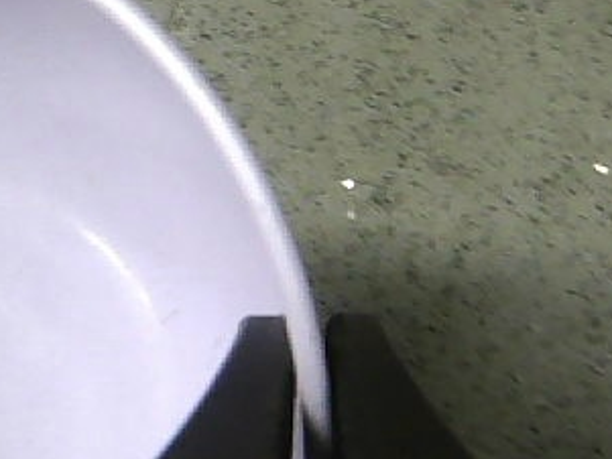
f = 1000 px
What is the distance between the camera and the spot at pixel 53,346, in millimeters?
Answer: 160
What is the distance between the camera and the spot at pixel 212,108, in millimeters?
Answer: 110
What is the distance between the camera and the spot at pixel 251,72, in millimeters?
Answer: 334
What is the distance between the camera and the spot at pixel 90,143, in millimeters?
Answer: 148
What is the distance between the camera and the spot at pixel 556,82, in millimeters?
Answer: 318
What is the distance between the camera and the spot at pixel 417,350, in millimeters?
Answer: 291
